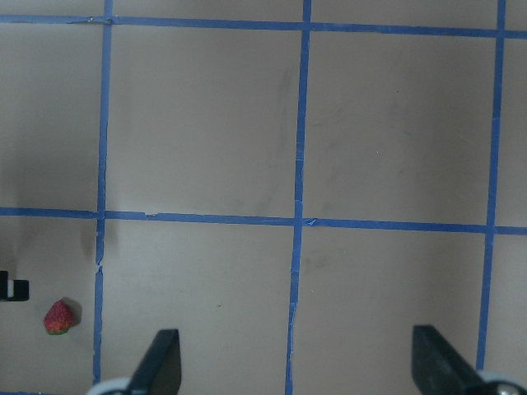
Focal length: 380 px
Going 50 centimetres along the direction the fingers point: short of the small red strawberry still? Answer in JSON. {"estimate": false}
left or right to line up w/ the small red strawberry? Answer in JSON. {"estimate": "left"}
